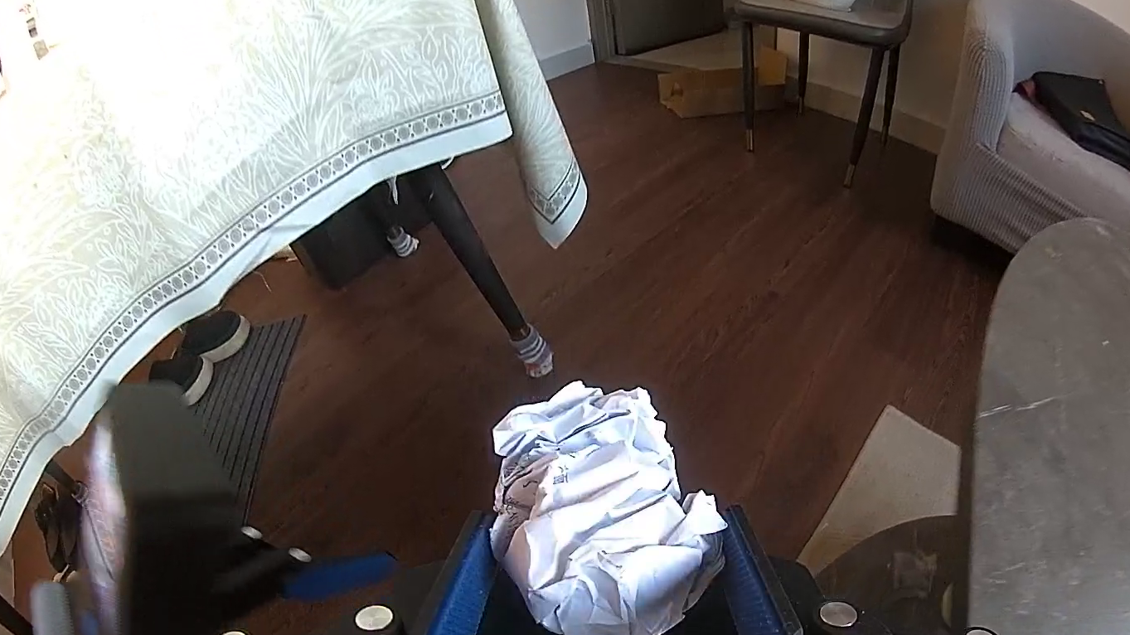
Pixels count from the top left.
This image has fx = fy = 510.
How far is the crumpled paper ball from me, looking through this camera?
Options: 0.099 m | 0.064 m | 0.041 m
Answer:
0.099 m
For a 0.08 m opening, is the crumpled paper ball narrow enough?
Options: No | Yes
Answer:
Yes
